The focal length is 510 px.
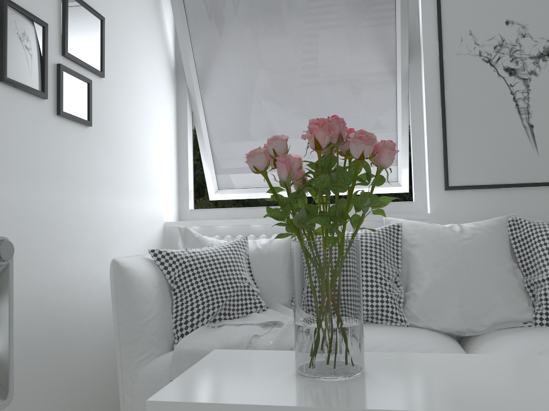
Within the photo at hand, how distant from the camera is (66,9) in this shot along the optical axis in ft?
6.39

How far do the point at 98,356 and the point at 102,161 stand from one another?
2.70 ft

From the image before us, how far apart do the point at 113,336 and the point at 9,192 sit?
0.87 m

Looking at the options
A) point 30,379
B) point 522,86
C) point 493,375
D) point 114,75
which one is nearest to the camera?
point 493,375

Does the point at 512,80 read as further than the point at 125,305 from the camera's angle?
Yes

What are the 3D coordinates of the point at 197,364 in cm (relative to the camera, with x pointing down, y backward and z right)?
(40, -129, -20)

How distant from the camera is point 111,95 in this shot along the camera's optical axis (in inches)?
90.5

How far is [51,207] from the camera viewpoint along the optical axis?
1.84m

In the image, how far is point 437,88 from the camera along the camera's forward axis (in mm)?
2658

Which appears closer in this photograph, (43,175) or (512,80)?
(43,175)

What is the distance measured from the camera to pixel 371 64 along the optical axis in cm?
289

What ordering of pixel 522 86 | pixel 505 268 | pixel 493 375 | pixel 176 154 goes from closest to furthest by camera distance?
pixel 493 375 → pixel 505 268 → pixel 522 86 → pixel 176 154

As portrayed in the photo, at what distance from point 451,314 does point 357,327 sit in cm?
101

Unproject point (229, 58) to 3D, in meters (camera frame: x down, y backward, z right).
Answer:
(-0.86, -2.99, -0.26)

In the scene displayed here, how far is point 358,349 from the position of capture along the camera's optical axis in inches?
45.1

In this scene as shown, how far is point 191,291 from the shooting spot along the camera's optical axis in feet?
6.65

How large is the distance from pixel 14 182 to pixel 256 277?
3.53 feet

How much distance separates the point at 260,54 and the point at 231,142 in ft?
1.92

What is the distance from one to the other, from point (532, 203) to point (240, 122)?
170cm

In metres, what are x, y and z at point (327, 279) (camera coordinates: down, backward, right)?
(0.16, -1.13, 0.12)

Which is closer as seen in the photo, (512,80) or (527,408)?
(527,408)

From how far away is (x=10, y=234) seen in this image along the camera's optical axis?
5.34ft

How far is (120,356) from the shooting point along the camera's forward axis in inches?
70.8
